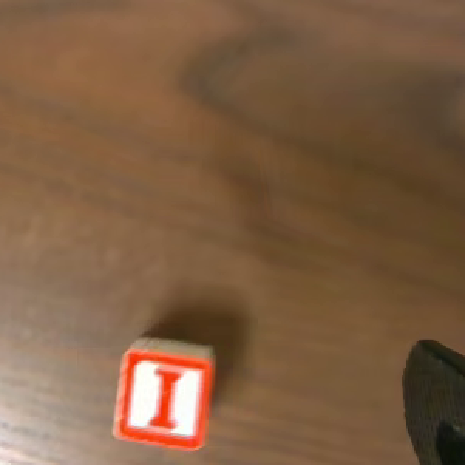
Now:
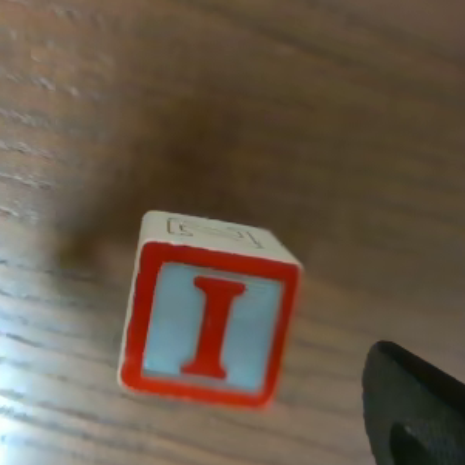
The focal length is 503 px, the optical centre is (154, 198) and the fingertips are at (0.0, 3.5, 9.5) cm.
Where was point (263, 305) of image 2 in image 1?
[193, 384]
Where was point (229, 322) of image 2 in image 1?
[174, 394]
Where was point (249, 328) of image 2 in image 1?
[186, 398]
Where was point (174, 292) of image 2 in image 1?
[145, 378]
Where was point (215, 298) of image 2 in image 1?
[166, 381]
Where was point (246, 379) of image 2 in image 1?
[186, 429]
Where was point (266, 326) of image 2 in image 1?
[195, 396]
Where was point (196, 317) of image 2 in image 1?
[157, 392]
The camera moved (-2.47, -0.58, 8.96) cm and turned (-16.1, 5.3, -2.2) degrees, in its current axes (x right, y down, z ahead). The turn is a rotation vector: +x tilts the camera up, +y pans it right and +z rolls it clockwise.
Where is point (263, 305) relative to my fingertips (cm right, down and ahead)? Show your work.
Same point in image 1: (193, 384)
Lens distortion: small
With the camera's turn undone = (193, 384) rotated by (16.1, -5.3, 2.2) degrees = (141, 235)
Disparity in x = 141 - 263 = -122 px
Pixels from centre = 141 - 154 = -13 px
Depth = (focal length × move right - pixels from centre × move ahead) / disparity = (503 × (-2.47) - (-13) × 8.96) / (-122) = (-1242.41 - (-116.48)) / (-122) = -1125.93 / (-122) = 9.2 cm
Right of the camera = (x - centre x) × depth / focal length = (263 - 154) × 9.2 / 503 = 2.0 cm
Down from the camera = (y - centre y) × depth / focal length = (305 - 198) × 9.2 / 503 = 2.0 cm
From the fingertips = (right, down, depth) - fingertips = (2.0, 2.0, 9.2) - (0.0, 3.5, 9.5) = (2.0, -1.5, -0.3) cm
Between the fingers? maybe
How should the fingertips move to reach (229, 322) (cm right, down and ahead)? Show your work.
Same point in image 1: (174, 394)
Lens distortion: small
With the camera's turn undone = (174, 394) rotated by (16.1, -5.3, 2.2) degrees = (123, 243)
Disparity in x = 123 - 229 = -106 px
Pixels from centre = 123 - 154 = -31 px
Depth = (focal length × move right - pixels from centre × move ahead) / disparity = (503 × (-2.47) - (-31) × 8.96) / (-106) = (-1242.41 - (-277.76)) / (-106) = -964.65 / (-106) = 9.1 cm
Right of the camera = (x - centre x) × depth / focal length = (229 - 154) × 9.1 / 503 = 1.4 cm
Down from the camera = (y - centre y) × depth / focal length = (322 - 198) × 9.1 / 503 = 2.2 cm
From the fingertips = (right, down, depth) - fingertips = (1.4, 2.2, 9.1) - (0.0, 3.5, 9.5) = (1.4, -1.3, -0.4) cm
Between the fingers? maybe
